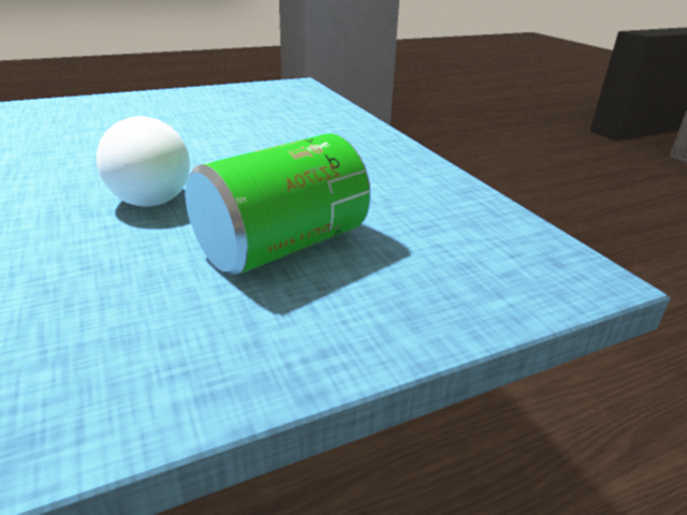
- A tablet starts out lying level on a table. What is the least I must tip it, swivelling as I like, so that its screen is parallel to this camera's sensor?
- 58 degrees
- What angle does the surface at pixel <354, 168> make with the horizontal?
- 52 degrees
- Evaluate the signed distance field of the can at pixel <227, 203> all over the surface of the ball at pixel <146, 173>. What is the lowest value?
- 2.1 inches
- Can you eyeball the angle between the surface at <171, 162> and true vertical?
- 14 degrees
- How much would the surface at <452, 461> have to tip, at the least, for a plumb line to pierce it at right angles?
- 0 degrees
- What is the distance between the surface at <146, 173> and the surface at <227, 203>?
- 4.7 inches
